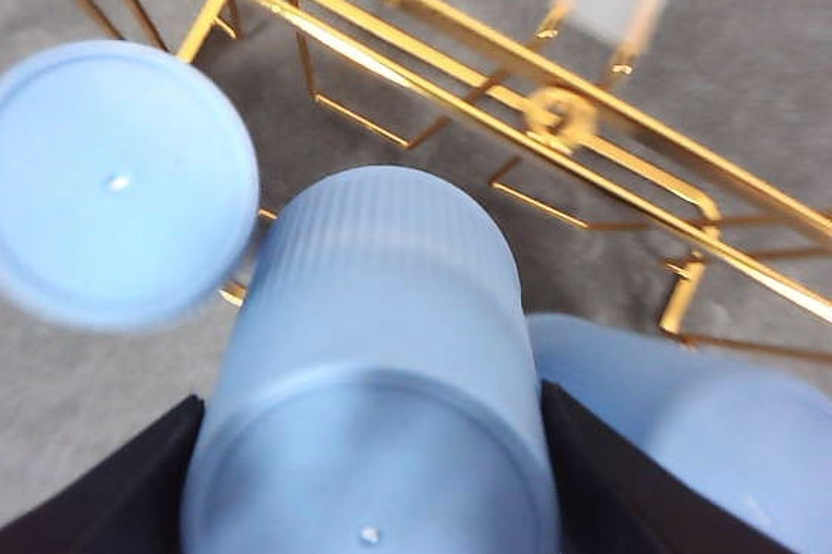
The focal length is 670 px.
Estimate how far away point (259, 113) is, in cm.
27.8
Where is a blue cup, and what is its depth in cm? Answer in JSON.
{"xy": [371, 474], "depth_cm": 9.3}
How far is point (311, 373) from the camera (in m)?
0.092
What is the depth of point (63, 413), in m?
0.271
